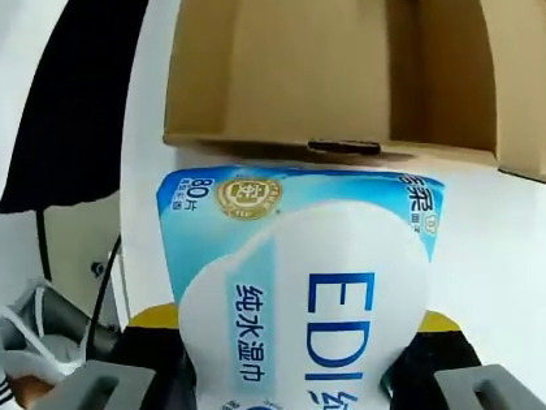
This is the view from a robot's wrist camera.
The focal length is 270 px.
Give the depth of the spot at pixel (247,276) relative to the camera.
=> about 0.068 m
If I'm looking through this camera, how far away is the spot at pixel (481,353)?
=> about 0.198 m
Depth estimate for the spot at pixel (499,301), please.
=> about 0.189 m
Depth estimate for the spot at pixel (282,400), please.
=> about 0.066 m
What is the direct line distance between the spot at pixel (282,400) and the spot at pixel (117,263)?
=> about 0.240 m
